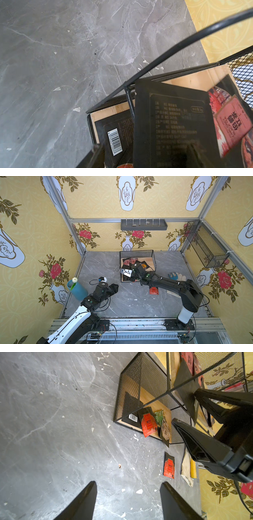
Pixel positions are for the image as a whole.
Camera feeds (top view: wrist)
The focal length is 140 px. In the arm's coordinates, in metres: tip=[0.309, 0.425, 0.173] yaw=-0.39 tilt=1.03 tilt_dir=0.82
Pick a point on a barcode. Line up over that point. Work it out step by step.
Barcode: at (114, 140)
Spot straight below the gripper: (143, 150)
Offset right in the picture ≈ 0.030 m (as if seen from straight overhead; perspective puts the point's pixel left of the landing spot)
Offset up in the picture ≈ 0.010 m
Picture right, in the arm's axes = (cos(yaw), sin(yaw)) = (cos(-0.39), sin(-0.39)) = (0.925, -0.380)
Picture up, in the arm's axes = (-sin(yaw), cos(yaw)) = (0.380, 0.925)
Move = offset right · picture right + offset up · picture up = 0.030 · (0.925, -0.380) + 0.010 · (0.380, 0.925) = (0.032, -0.002) m
Target = tip + move = (0.309, 0.425) + (0.032, -0.002) = (0.341, 0.423) m
Distance to move = √(0.032² + (-0.002)²) = 0.032 m
Already lined up (within 0.02 m)? 0.032 ≥ 0.02, so no
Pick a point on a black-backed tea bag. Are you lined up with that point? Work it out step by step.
Black-backed tea bag: at (171, 123)
Spot straight below the gripper: (143, 150)
Offset right in the picture ≈ 0.017 m
Offset up in the picture ≈ 0.017 m
Picture right, in the arm's axes = (cos(yaw), sin(yaw)) = (cos(-0.39), sin(-0.39)) = (0.925, -0.380)
Picture up, in the arm's axes = (-sin(yaw), cos(yaw)) = (0.380, 0.925)
Move = offset right · picture right + offset up · picture up = 0.017 · (0.925, -0.380) + 0.017 · (0.380, 0.925) = (0.022, 0.009) m
Target = tip + move = (0.309, 0.425) + (0.022, 0.009) = (0.331, 0.434) m
Distance to move = √(0.022² + 0.009²) = 0.024 m
Lined up (within 0.02 m)? 0.024 ≥ 0.02, so no
